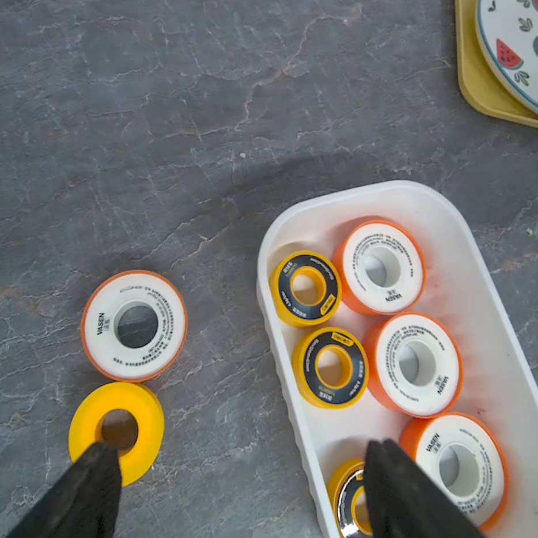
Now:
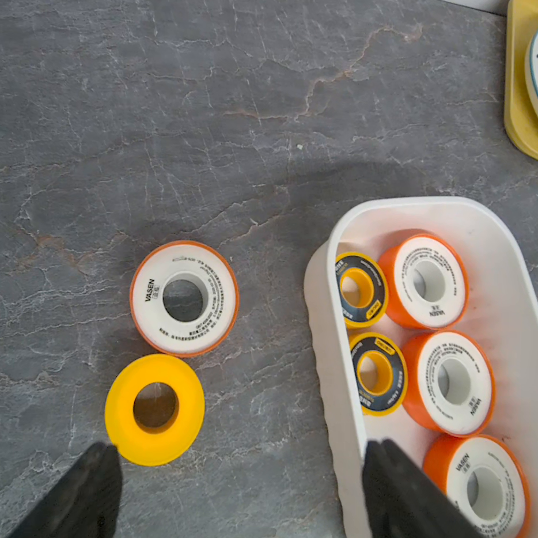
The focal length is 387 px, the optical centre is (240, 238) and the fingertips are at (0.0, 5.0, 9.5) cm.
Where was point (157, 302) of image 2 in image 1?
[109, 333]
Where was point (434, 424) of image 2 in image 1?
[399, 409]
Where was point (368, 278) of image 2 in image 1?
[320, 274]
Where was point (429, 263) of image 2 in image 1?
[382, 248]
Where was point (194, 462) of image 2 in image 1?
[166, 476]
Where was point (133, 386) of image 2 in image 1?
[93, 417]
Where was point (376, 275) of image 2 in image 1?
[327, 270]
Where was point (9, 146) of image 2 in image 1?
out of view
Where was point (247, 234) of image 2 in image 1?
[198, 251]
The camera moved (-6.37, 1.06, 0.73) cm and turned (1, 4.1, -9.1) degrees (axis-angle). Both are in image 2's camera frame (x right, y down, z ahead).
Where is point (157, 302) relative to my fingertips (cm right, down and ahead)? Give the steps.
Same point in image 1: (109, 333)
Lens distortion: small
With the camera's turn undone = (109, 333) rotated by (-1, -4.1, 9.1) degrees = (62, 318)
Shift in x = 62 − 157 = -95 px
Pixels from centre = 62 − 240 = -178 px
Depth = (focal length × move right − pixels from centre × move ahead) / shift = (387 × (-6.37) − (-178) × 0.73) / (-95) = (-2465.19 − (-129.94)) / (-95) = -2335.25 / (-95) = 24.6 cm
Right of the camera ≈ -5.3 cm
Down from the camera ≈ 3.8 cm
Offset = (right, down, depth) − fingertips = (-5.3, 3.8, 24.6) − (0.0, 5.0, 9.5) = (-5.3, -1.2, 15.1) cm
Is that point where the fingertips would close? no
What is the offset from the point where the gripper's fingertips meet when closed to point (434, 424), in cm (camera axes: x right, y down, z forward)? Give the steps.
Same point in image 1: (399, 409)
Lens distortion: small
With the camera's turn undone = (399, 409) rotated by (-1, -4.1, 9.1) degrees = (340, 433)
Shift in x = 340 − 434 = -94 px
Pixels from centre = 340 − 240 = 100 px
Depth = (focal length × move right − pixels from centre × move ahead) / shift = (387 × (-6.37) − 100 × 0.73) / (-94) = (-2465.19 − 73) / (-94) = -2538.19 / (-94) = 27.0 cm
Right of the camera ≈ 13.5 cm
Down from the camera ≈ 12.2 cm
Offset = (right, down, depth) − fingertips = (13.5, 12.2, 27.0) − (0.0, 5.0, 9.5) = (13.5, 7.2, 17.5) cm
Is that point where the fingertips would close? no
